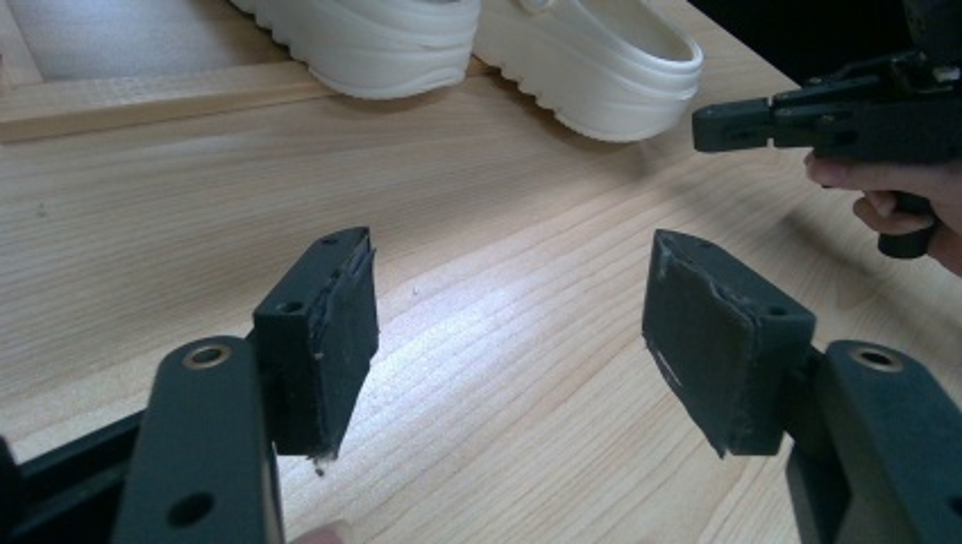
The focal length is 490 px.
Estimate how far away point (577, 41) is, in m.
0.262
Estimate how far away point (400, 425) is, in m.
0.167
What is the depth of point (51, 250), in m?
0.164
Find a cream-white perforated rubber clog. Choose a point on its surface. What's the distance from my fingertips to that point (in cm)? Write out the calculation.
Where the fingertips would meet: pixel (502, 250), depth ~ 10.8 cm
Cream-white perforated rubber clog: pixel (595, 55), depth ~ 26.0 cm
Ahead = object depth - fingertip depth = 26.0 - 10.8 = 15.2 cm
Right of the fingertips ~ 5.6 cm
Down from the fingertips ~ -11.0 cm
Straight-line distance = sqrt(ahead**2 + right**2 + down**2) = sqrt(15.2**2 + 5.6**2 + (-11.0)**2) = 19.6 cm
